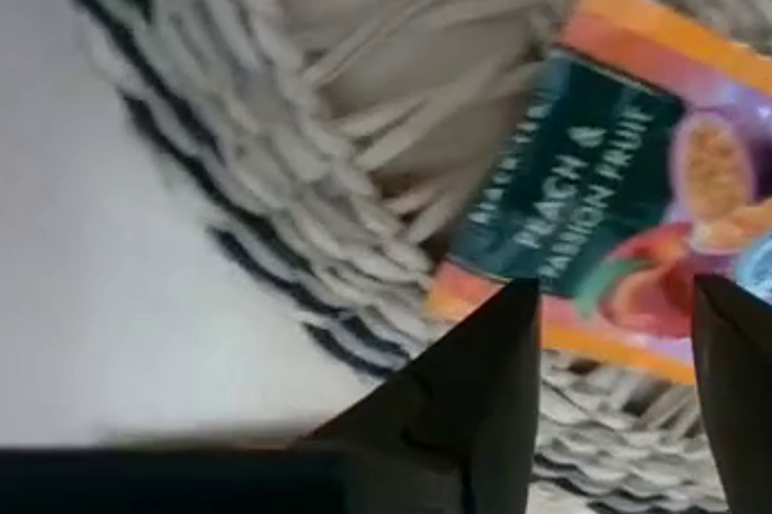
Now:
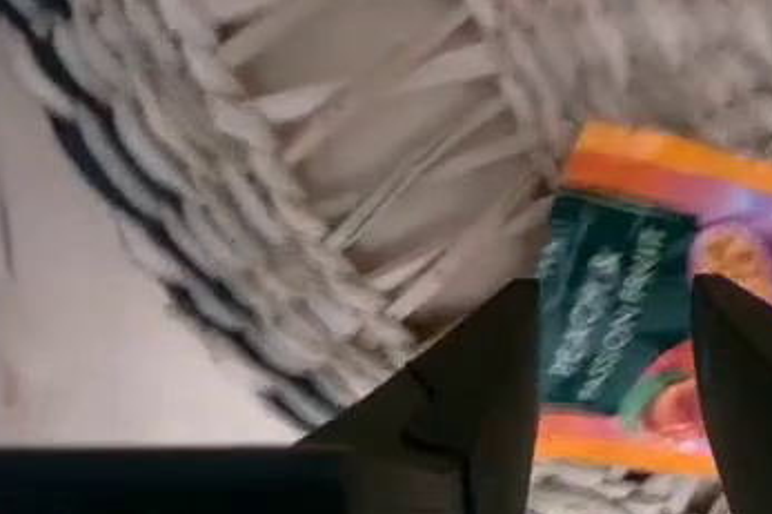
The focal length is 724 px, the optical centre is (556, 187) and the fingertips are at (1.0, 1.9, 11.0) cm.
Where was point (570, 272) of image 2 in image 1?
[550, 137]
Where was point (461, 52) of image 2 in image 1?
out of view
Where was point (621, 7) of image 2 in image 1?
out of view
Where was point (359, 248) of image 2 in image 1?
[336, 87]
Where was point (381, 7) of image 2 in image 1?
out of view
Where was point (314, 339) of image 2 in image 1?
[278, 180]
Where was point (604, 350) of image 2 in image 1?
[573, 225]
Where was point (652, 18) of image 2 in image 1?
out of view
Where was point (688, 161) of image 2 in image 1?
[684, 41]
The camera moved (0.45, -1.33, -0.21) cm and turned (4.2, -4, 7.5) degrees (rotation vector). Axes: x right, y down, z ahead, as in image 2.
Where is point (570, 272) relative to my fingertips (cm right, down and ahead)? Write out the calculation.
Match in image 1: (550, 137)
Lens distortion: small
Corrected for the turn = (550, 137) rotated by (-4.2, 4, -7.5) degrees = (597, 188)
Shift in y = 188 − 272 = -84 px
Pixels from centre = 188 − 187 = 1 px
Depth = (focal length × move down − pixels from centre × move ahead) / shift = (724 × (-1.33) − 1 × (-0.21)) / (-84) = (-962.92 − (-0.21)) / (-84) = -962.71 / (-84) = 11.5 cm
Right of the camera = (x − centre x) × depth / focal length = (570 − 556) × 11.5 / 724 = 0.2 cm
Down from the camera = (y − centre y) × depth / focal length = (272 − 187) × 11.5 / 724 = 1.4 cm
Offset = (right, down, depth) − fingertips = (0.2, 1.4, 11.5) − (1.0, 1.9, 11.0) = (-0.8, -0.5, 0.5) cm
If I closed now, would that point be between the fingertips? maybe
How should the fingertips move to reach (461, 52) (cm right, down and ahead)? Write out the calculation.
Match in image 1: out of view, so can't triangulate
Depth by eye ≈ 10.7 cm
Right of the camera = (x − centre x) × depth / focal length = (461 − 556) × 10.7 / 724 = -1.4 cm
Down from the camera = (y − centre y) × depth / focal length = (52 − 187) × 10.7 / 724 = -2.0 cm
Offset = (right, down, depth) − fingertips = (-1.4, -2.0, 10.7) − (1.0, 1.9, 11.0) = (-2.4, -3.9, -0.3) cm
If I closed now, would that point be between the fingertips? no
